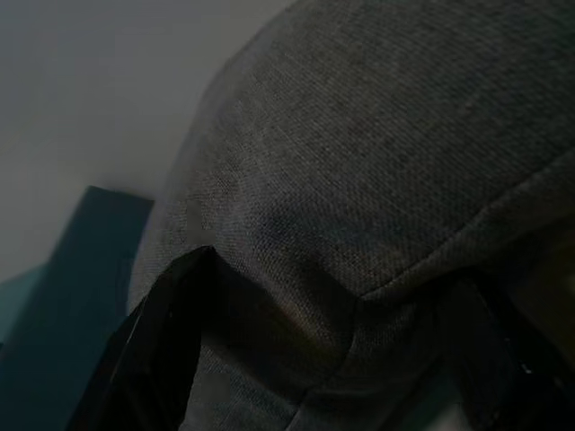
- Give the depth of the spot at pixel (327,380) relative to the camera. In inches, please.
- 3.7 inches.
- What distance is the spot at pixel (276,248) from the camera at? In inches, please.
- 3.4 inches.
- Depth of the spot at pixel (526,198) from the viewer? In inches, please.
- 2.5 inches.
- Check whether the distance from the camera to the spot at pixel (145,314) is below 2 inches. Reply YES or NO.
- NO.
